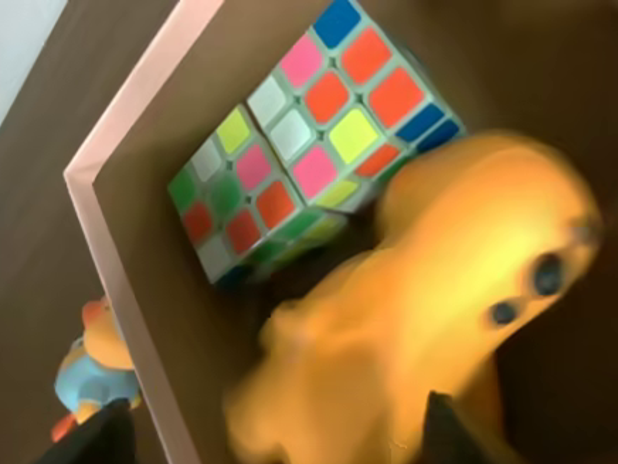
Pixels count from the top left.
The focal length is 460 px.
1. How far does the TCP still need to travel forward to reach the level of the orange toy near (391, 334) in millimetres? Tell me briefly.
45 millimetres ahead.
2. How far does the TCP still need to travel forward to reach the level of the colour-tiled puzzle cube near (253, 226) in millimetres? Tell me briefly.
105 millimetres ahead.
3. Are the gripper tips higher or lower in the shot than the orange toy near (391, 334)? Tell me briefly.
In the shot, the gripper tips appear lower than the orange toy near (391, 334).
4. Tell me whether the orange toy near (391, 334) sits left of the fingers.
No.
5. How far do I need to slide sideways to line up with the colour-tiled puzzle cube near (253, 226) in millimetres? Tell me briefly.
That's 6 millimetres left.
